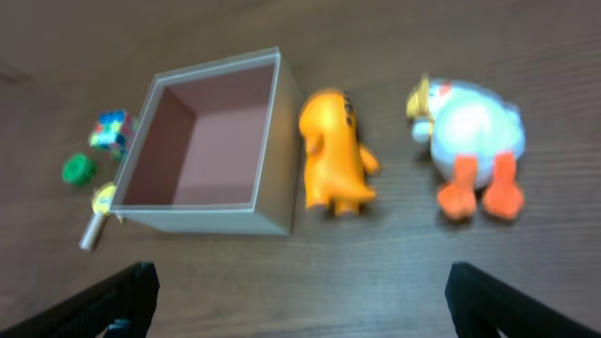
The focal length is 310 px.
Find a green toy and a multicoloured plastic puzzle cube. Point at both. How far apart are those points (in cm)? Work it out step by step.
Green toy: at (78, 168), depth: about 51.6 cm
Multicoloured plastic puzzle cube: at (114, 132), depth: about 46.2 cm
Difference across the image: about 10.9 cm
Depth difference = 51.6 - 46.2 = 5.4 cm
Straight-line distance = sqrt(difference across the image^2 + depth difference^2) = sqrt(10.9^2 + 5.4^2) = 12.2 cm
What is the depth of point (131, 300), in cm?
8.2
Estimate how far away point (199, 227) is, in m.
0.369
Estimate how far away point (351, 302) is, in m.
0.293
